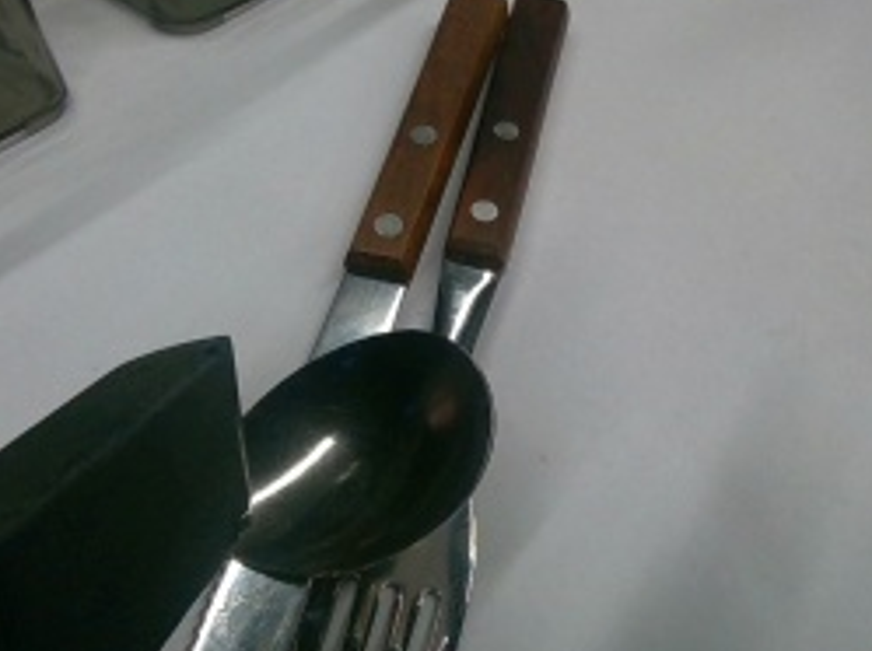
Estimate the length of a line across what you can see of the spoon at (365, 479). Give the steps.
Actual span ≈ 3.3 cm
Edge pixels: (308, 364), (400, 549)
Span in pixels = √((400 - 308)² + (549 - 364)²) = 207 px
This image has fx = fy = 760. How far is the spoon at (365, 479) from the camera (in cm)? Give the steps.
Distance from the camera = focal length × actual span / span in pixels = 760 × 3.3 / 207 = 12.1 cm
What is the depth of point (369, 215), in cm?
15.6
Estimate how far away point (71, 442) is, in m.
0.06
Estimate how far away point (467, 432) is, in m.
0.12
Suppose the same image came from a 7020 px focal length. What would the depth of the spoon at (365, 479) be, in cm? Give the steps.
Distance from the camera = focal length × actual span / span in pixels = 7020 × 3.3 / 207 = 111.9 cm
